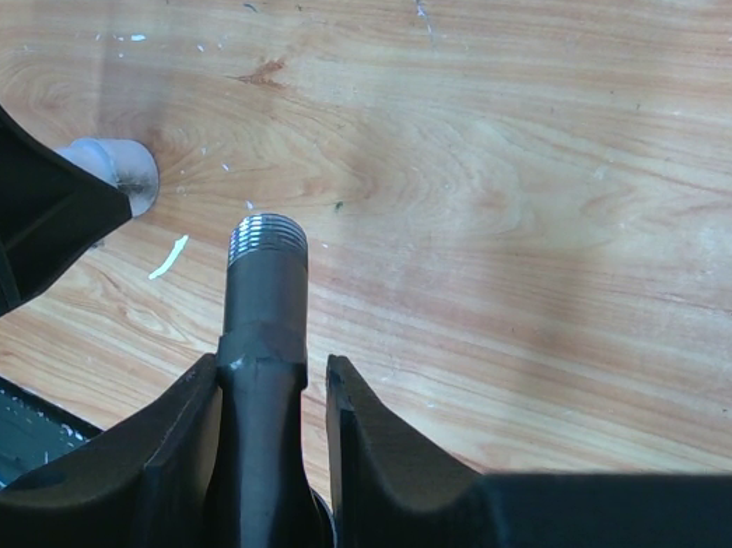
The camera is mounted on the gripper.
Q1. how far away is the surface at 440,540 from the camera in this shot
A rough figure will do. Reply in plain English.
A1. Somewhere near 40 mm.

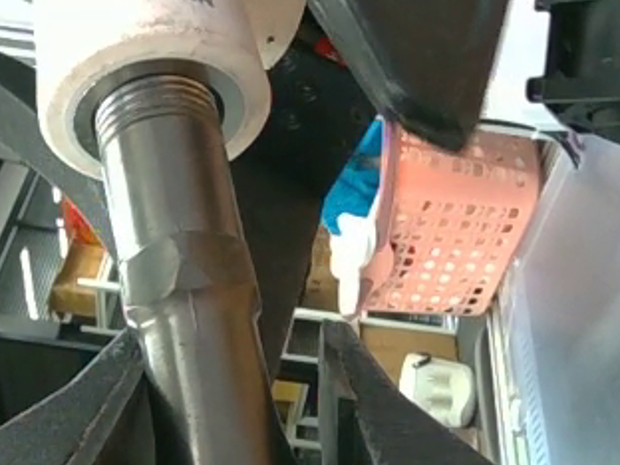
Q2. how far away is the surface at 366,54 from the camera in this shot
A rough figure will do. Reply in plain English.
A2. Somewhere near 111 mm.

